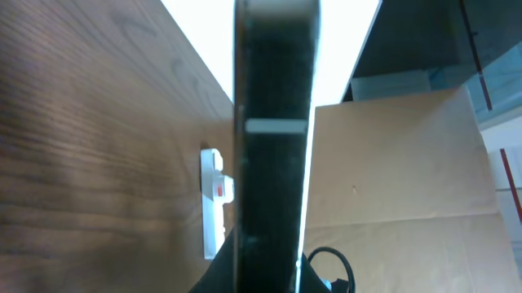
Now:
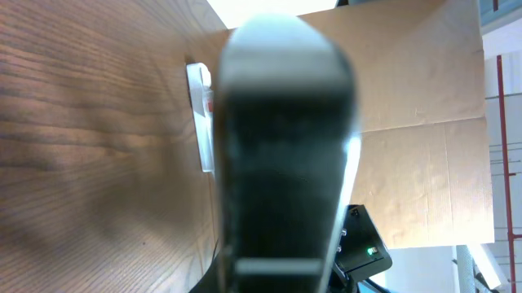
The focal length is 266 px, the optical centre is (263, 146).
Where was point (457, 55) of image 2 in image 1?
[460, 150]
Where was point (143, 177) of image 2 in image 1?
[143, 265]
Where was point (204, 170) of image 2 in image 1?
[206, 257]
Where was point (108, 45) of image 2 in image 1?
[134, 134]
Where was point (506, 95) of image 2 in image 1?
[517, 188]
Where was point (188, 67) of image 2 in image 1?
[202, 152]
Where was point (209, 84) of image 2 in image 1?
[220, 168]
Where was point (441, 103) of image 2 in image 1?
[451, 196]
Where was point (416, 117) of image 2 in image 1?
[427, 209]
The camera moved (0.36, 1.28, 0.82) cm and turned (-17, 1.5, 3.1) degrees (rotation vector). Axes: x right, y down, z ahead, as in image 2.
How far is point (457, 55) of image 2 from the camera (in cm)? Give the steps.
Same point in image 1: (460, 150)
Lens distortion: small
With the camera's turn undone = (460, 150) rotated by (17, -1.5, -3.1) degrees = (456, 59)
Disparity in y = 59 - 55 = 4 px, too small to triangulate
Estimated depth ≈ 80.6 cm
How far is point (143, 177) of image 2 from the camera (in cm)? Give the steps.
Same point in image 1: (143, 265)
Lens distortion: small
With the camera's turn undone = (143, 265) rotated by (17, -1.5, -3.1) degrees = (149, 186)
Disparity in y = 186 - 177 = 9 px, too small to triangulate
Estimated depth ≈ 31.4 cm
